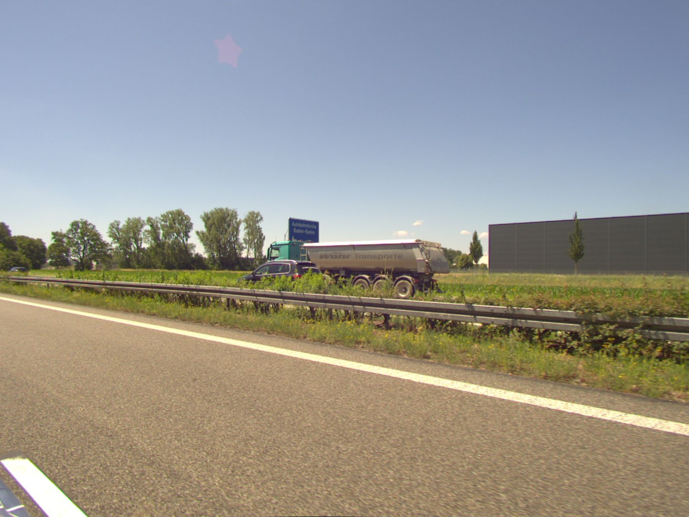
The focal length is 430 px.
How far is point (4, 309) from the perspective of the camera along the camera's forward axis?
45.4 feet

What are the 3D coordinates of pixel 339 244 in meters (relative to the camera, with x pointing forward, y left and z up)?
(24.49, 0.30, 0.77)

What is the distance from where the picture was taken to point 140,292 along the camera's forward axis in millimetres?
15176

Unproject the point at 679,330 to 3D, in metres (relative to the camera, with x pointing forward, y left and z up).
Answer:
(5.89, -4.39, -0.91)

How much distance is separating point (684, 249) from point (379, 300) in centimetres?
7295

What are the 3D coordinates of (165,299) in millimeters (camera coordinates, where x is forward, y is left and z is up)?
(14447, 6147, -1368)

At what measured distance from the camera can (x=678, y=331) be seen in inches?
232

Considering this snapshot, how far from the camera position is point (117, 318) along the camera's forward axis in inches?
451

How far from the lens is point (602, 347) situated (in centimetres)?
646

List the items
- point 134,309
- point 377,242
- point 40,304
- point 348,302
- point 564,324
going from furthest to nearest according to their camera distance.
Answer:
1. point 377,242
2. point 40,304
3. point 134,309
4. point 348,302
5. point 564,324

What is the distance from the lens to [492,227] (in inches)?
3173

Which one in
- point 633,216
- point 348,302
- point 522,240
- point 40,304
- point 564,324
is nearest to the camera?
point 564,324

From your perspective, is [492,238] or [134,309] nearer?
[134,309]

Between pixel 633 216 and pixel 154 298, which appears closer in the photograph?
pixel 154 298

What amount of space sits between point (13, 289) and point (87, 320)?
58.5 feet

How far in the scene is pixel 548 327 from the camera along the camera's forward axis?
684cm

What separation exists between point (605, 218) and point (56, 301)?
247 feet

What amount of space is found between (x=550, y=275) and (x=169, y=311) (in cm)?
6019

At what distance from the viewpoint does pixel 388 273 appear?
9205 millimetres

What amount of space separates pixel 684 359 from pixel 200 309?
11661 mm

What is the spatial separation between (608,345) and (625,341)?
503 millimetres

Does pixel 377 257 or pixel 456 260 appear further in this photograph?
pixel 377 257

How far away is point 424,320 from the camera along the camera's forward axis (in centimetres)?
861
